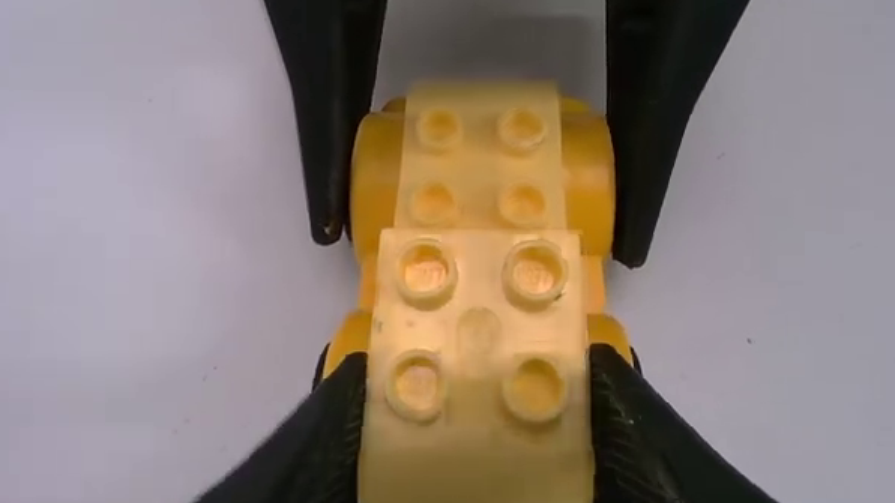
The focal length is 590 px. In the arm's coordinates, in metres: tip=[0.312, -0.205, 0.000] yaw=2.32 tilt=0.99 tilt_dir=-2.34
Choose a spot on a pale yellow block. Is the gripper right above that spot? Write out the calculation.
Pale yellow block: pixel (476, 394)
Going straight down, the gripper lands at: (481, 380)
Offset right in the picture ≈ 0.000 m
Offset up in the picture ≈ -0.004 m
Picture right, in the arm's axes = (cos(yaw), sin(yaw)) = (cos(2.32), sin(2.32)) = (-0.681, 0.732)
Picture up, in the arm's axes = (-sin(yaw), cos(yaw)) = (-0.732, -0.681)
Move = offset right * picture right + offset up * picture up = 0.000 * (-0.681, 0.732) + (-0.004) * (-0.732, -0.681) = (0.003, 0.003) m
Goal = tip + move = (0.312, -0.205) + (0.003, 0.003) = (0.315, -0.202) m
Distance to move = sqrt(0.003^2 + 0.003^2) = 0.004 m
Lined up (within 0.02 m)? 0.004 < 0.02, so yes
